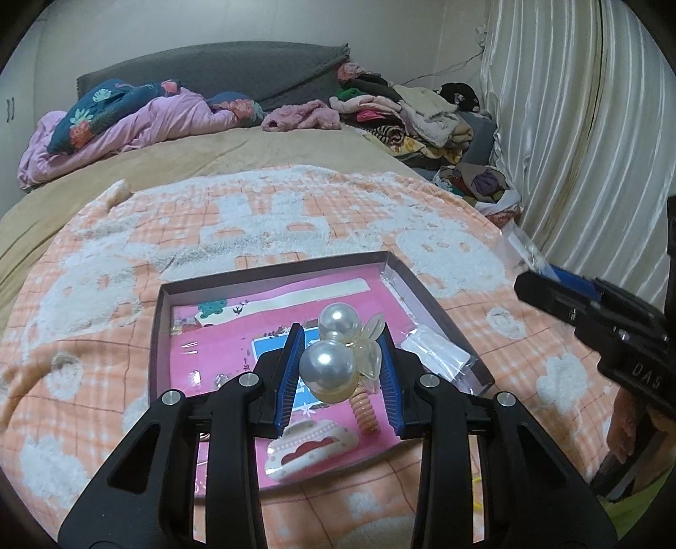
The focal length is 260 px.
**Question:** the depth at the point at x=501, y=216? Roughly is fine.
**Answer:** The point at x=501, y=216 sits about 125 cm away.

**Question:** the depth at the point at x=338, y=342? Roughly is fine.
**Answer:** The point at x=338, y=342 sits about 10 cm away.

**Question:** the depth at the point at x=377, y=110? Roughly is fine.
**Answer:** The point at x=377, y=110 sits about 135 cm away.

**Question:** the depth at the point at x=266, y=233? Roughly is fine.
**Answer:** The point at x=266, y=233 sits about 41 cm away.

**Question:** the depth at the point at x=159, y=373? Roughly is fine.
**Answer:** The point at x=159, y=373 sits about 18 cm away.

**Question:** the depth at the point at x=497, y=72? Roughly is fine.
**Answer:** The point at x=497, y=72 sits about 115 cm away.

